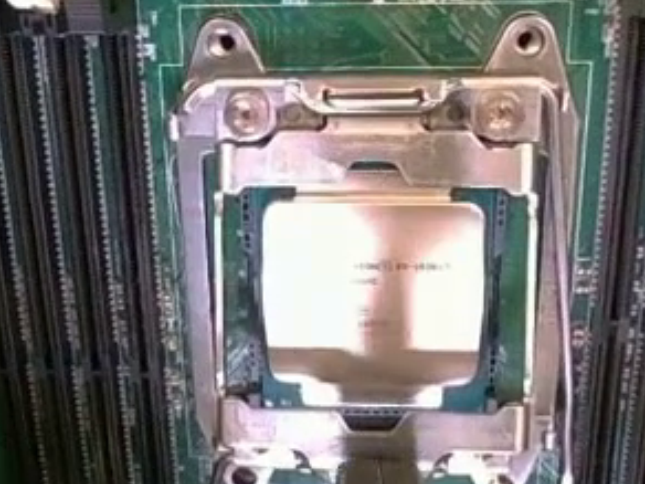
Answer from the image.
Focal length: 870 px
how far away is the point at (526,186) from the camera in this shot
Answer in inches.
6.4 in
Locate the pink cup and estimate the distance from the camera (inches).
no pink cup in this image
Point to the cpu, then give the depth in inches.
(372,283), 6.6 in
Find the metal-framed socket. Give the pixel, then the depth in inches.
(367,116), 6.3 in
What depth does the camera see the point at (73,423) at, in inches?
7.4 in
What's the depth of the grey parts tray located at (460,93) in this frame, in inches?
not in this picture
